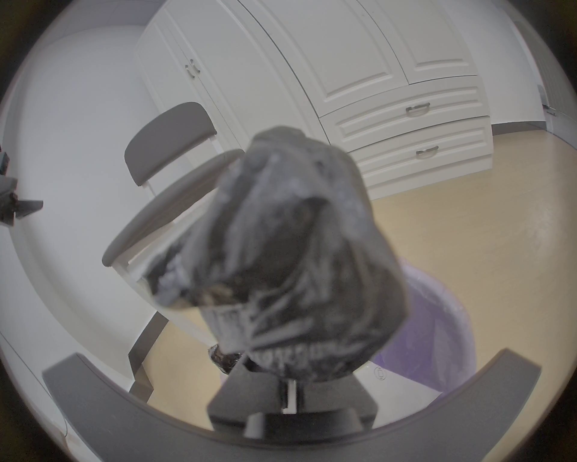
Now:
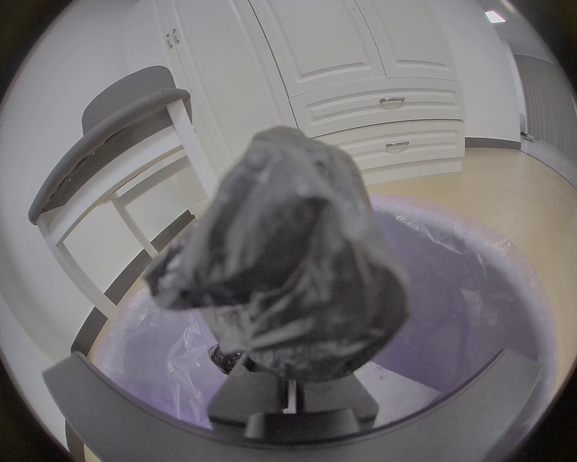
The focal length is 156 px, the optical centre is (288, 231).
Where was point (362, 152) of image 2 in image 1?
[394, 162]
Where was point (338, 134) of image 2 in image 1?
[369, 147]
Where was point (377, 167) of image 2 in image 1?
[409, 174]
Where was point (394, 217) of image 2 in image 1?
[410, 277]
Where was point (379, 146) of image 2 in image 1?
[410, 154]
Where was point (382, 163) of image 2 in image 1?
[414, 170]
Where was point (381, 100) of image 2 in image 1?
[407, 109]
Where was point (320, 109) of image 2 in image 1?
[349, 126]
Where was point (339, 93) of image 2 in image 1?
[365, 108]
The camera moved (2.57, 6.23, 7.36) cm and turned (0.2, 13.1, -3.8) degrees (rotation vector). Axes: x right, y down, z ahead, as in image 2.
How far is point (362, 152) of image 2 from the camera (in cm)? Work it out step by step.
Match in image 1: (394, 162)
Lens distortion: too large to triangulate
Estimated depth ≈ 58.2 cm
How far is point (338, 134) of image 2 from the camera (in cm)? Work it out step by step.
Match in image 1: (369, 147)
Lens distortion: too large to triangulate
Estimated depth ≈ 55.6 cm
